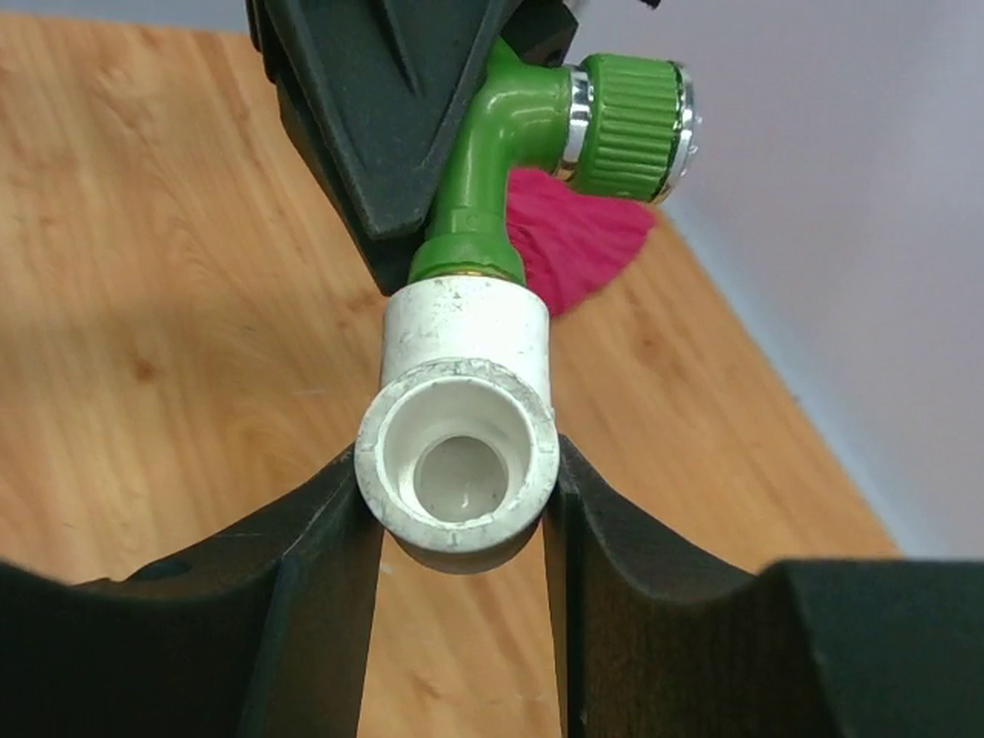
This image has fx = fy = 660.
Given the fitting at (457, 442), is the ribbed round knob left or right of it in the image? Return JSON.
Answer: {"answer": "right"}
Which way does the ribbed round knob have to go in the picture to reach the fitting? Up or down? Return JSON.
Answer: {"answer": "down"}
